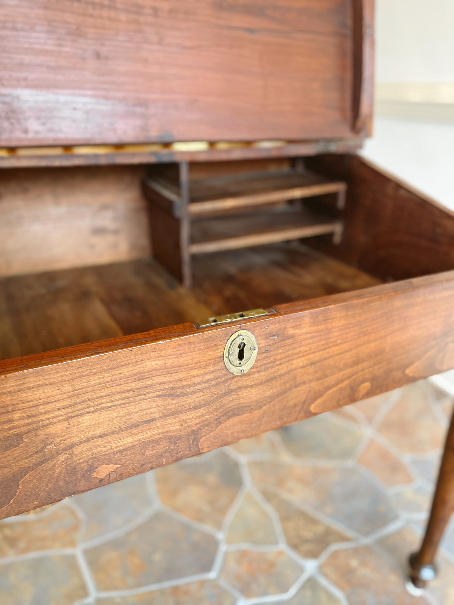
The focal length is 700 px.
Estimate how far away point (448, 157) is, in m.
1.461
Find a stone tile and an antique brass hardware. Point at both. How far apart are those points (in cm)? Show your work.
Stone tile: at (331, 492), depth ~ 129.7 cm
Antique brass hardware: at (235, 317), depth ~ 73.8 cm
Offset in the image plane ~ 38.7 cm
Depth offset = 129.7 - 73.8 = 55.9 cm
Straight-line distance = sqrt(offset in the image plane**2 + depth offset**2) = sqrt(38.7**2 + 55.9**2) = 68.0 cm
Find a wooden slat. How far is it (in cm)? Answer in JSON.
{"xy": [257, 190], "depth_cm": 106.6}
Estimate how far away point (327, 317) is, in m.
0.768
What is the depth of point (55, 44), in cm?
84.0
